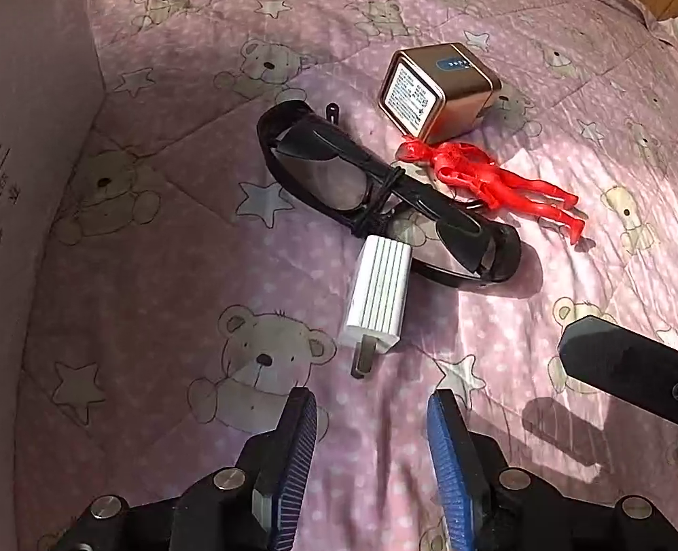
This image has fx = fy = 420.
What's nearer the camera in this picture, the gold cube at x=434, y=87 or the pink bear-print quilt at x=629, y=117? The gold cube.
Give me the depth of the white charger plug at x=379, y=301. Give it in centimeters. About 17 centimeters.
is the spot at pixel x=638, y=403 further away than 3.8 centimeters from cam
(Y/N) Y.
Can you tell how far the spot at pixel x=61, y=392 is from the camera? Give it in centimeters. About 15 centimeters.
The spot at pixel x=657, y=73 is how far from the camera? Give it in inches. About 16 inches.
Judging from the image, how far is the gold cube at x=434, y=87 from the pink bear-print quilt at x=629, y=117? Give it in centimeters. About 28 centimeters.
